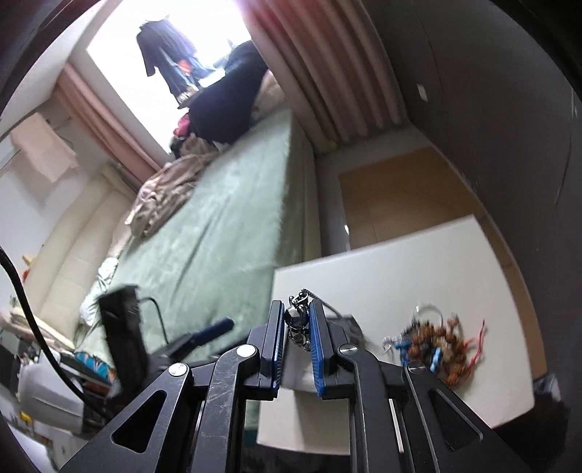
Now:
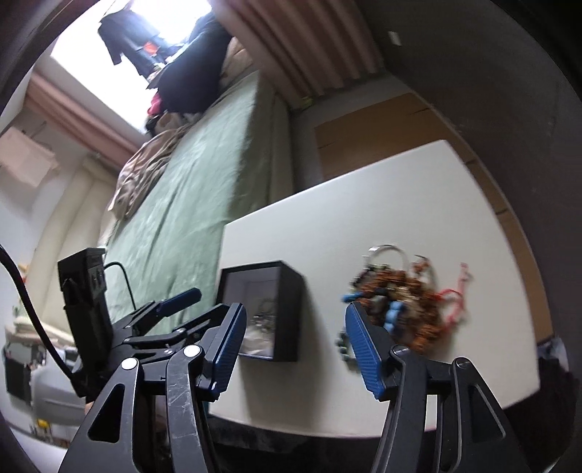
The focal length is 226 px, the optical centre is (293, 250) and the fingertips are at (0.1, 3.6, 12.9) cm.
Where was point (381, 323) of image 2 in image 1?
[428, 364]
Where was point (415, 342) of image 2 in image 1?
[448, 378]
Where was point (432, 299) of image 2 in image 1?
[462, 347]
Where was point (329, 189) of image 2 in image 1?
[376, 253]
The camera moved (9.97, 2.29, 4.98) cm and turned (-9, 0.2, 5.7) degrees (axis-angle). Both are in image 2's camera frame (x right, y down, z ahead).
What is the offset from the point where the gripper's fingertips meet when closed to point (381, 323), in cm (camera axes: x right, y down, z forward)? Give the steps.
In image 1: (428, 364)
Lens distortion: too large to triangulate
Estimated depth ≈ 20.4 cm
Right of the camera ≈ 8.8 cm
Down from the camera ≈ 7.3 cm
From the fingertips = (right, down, depth) - fingertips = (8.8, 7.3, 20.4) - (0.1, 3.6, 12.9) = (8.7, 3.7, 7.5) cm
Is that point where the fingertips would close? no
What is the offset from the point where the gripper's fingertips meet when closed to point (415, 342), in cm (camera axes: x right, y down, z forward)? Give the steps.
In image 1: (448, 378)
Lens distortion: too large to triangulate
Estimated depth ≈ 18.0 cm
Right of the camera ≈ 11.7 cm
Down from the camera ≈ 8.9 cm
From the fingertips = (right, down, depth) - fingertips = (11.7, 8.9, 18.0) - (0.1, 3.6, 12.9) = (11.6, 5.3, 5.1) cm
Is that point where the fingertips would close? no
